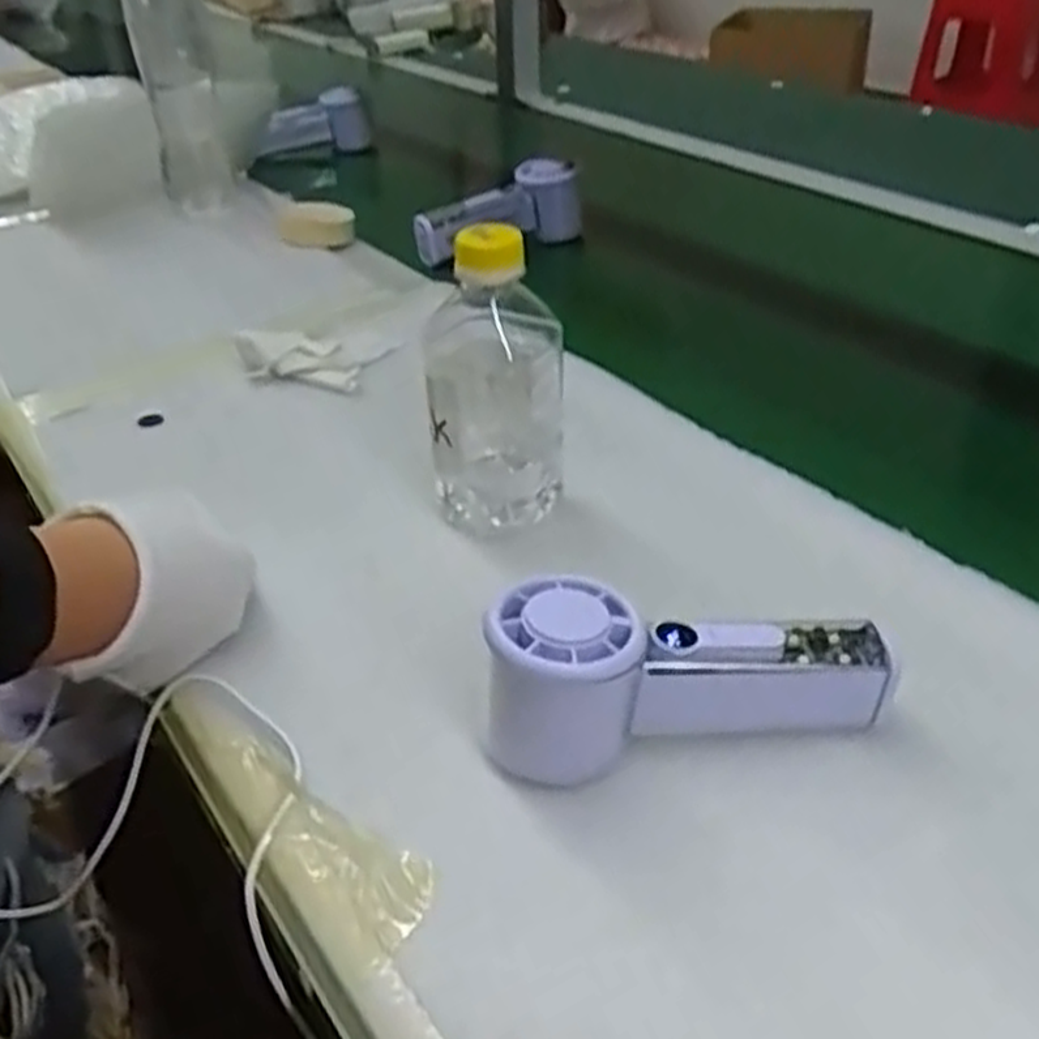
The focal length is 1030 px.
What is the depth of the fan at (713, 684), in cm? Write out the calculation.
Endpoints: (489, 682), (894, 674)
Physical span ≈ 15.4 cm
Span in pixels = √((894 - 489)² + (682 - 674)²) = 405 px
Depth = focal length · physical span / span in pixels = 1030 · 15.4 / 405 = 39.2 cm
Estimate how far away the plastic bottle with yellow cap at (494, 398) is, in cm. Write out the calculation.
Endpoints: (494, 222), (492, 533)
Physical span ≈ 15.0 cm
Span in pixels = √((494 - 492)² + (533 - 222)²) = 311 px
Depth = focal length · physical span / span in pixels = 1030 · 15.0 / 311 = 49.7 cm
